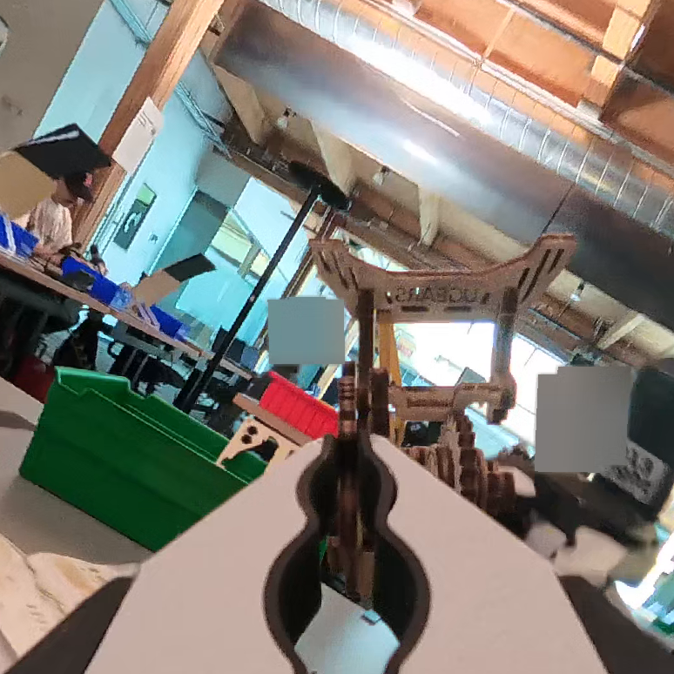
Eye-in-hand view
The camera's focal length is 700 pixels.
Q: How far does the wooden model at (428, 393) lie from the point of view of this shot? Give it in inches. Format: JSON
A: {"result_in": 6.3}
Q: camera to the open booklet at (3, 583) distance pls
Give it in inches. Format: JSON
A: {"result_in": 14.6}
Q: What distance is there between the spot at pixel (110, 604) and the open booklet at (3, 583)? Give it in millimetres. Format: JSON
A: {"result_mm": 342}
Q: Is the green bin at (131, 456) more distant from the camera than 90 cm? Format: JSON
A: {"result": false}
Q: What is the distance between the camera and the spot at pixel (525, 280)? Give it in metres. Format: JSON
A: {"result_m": 0.164}
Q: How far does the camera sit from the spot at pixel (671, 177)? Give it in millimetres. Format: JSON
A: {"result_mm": 3994}
